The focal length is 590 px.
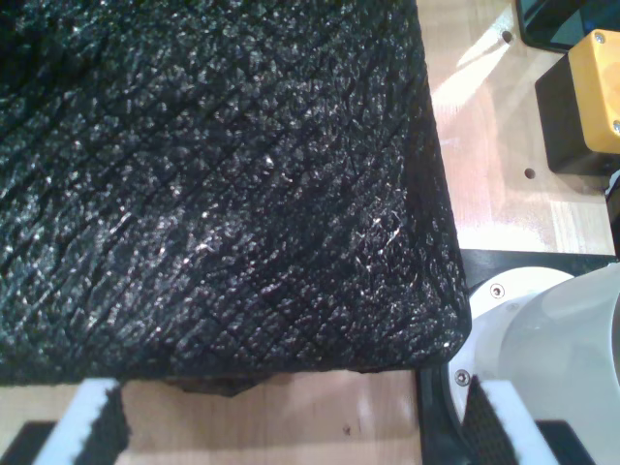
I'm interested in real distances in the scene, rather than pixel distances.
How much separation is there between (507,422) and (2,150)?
7.35 inches

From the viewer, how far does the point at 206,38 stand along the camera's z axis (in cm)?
24.5

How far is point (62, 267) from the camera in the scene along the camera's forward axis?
0.20 m

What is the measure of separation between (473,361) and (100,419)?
0.24 meters

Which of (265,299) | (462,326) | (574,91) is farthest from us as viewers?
(574,91)

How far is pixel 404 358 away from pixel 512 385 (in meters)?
0.08

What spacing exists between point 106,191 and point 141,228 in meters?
0.02

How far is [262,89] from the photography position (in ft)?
0.80

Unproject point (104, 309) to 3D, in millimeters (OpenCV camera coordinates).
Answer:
(-69, 24, 199)

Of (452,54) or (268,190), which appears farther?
(452,54)

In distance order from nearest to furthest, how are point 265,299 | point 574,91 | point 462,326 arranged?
point 265,299 < point 462,326 < point 574,91

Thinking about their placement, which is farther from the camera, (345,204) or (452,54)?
(452,54)

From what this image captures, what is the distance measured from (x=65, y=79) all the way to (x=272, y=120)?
3.12 inches

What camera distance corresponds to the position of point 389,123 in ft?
0.84

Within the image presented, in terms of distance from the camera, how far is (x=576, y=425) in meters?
0.23

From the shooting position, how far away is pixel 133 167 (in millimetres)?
217

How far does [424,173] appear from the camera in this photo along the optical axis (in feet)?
0.84

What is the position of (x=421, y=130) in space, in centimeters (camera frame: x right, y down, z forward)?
(5.0, -4.8, 26.5)

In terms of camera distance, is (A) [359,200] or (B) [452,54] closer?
(A) [359,200]

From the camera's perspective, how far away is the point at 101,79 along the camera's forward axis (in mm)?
227

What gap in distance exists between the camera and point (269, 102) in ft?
0.79

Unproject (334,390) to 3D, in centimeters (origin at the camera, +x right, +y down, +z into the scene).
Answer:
(1.2, 8.1, 31.2)

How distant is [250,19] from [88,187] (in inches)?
4.01
